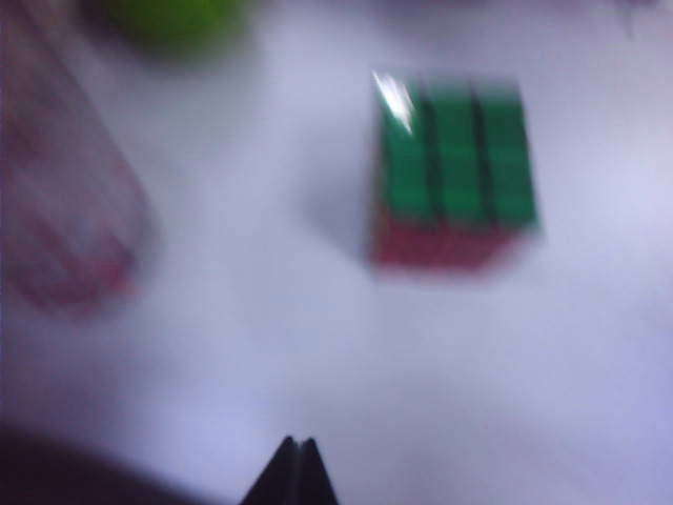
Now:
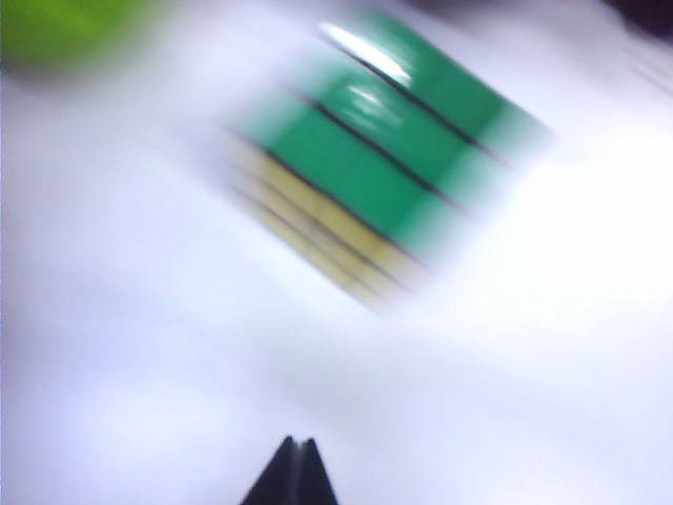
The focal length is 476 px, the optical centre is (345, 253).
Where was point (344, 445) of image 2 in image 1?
[435, 292]
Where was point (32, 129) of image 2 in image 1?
[204, 105]
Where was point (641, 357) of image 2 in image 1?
[650, 229]
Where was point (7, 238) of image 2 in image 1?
[200, 172]
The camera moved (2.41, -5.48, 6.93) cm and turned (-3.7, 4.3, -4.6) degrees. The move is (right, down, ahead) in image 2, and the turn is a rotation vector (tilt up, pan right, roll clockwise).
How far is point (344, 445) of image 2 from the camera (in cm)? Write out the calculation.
In image 1: (435, 292)
Lens distortion: small
Without the rotation = (435, 292) rotated by (3.7, -4.3, 4.6) degrees = (396, 266)
Parallax in y = 266 − 445 = -179 px
Pixels from centre = 266 − 253 = 13 px
Depth = (focal length × move down − pixels from centre × move ahead) ÷ parallax = (476 × (-5.48) − 13 × 6.93) ÷ (-179) = (-2608.48 − 90.09) ÷ (-179) = -2698.57 ÷ (-179) = 15.1 cm
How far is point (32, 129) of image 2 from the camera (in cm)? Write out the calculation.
In image 1: (204, 105)
Lens distortion: small
Without the rotation = (204, 105) rotated by (3.7, -4.3, 4.6) degrees = (175, 53)
Parallax in x = 175 − 32 = 143 px
Pixels from centre = 175 − 345 = -170 px
Depth = (focal length × move right − pixels from centre × move ahead) ÷ parallax = (476 × 2.41 − (-170) × 6.93) ÷ 143 = (1147.16 − (-1178.1)) ÷ 143 = 2325.26 ÷ 143 = 16.3 cm
